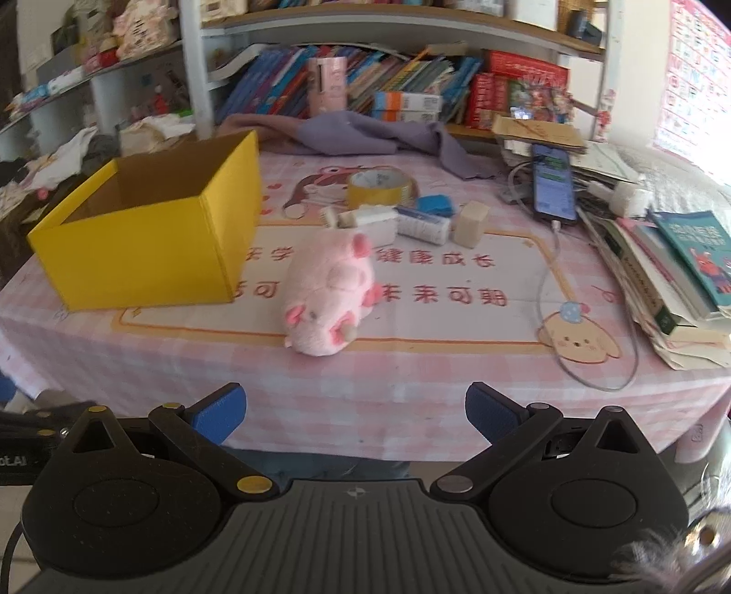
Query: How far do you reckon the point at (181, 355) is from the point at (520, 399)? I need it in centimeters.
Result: approx. 29.9 cm
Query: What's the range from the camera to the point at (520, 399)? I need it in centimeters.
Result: approx. 25.5 cm
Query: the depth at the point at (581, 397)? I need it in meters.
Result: approx. 0.246 m
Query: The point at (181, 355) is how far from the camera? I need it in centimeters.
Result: approx. 28.0 cm
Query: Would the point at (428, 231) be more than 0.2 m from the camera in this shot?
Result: yes
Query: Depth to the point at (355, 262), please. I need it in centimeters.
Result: approx. 26.8 cm
